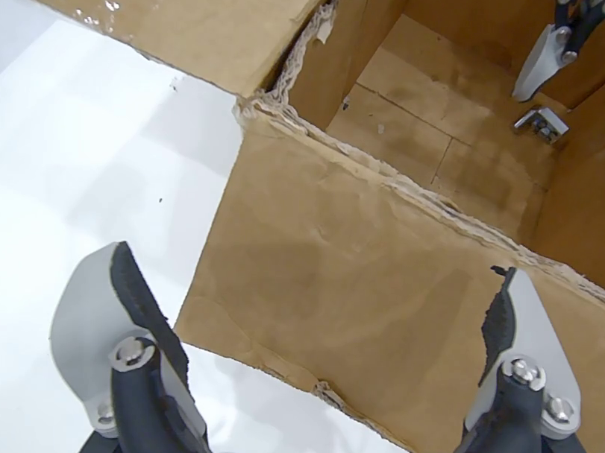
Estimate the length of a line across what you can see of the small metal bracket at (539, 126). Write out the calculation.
Actual span ≈ 4.2 cm
Opposite edges: (525, 113), (555, 141)
Apparent span = √((555 − 525)² + (141 − 113)²) = 41 px
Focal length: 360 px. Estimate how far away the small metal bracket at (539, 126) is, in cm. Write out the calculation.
Depth = focal length × actual span / apparent span = 360 × 4.2 / 41 = 36.9 cm
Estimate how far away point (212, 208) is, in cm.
29.6
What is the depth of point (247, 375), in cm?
26.6
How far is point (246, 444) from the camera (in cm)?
25.3
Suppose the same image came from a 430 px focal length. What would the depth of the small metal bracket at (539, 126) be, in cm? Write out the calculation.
Depth = focal length × actual span / apparent span = 430 × 4.2 / 41 = 44.0 cm
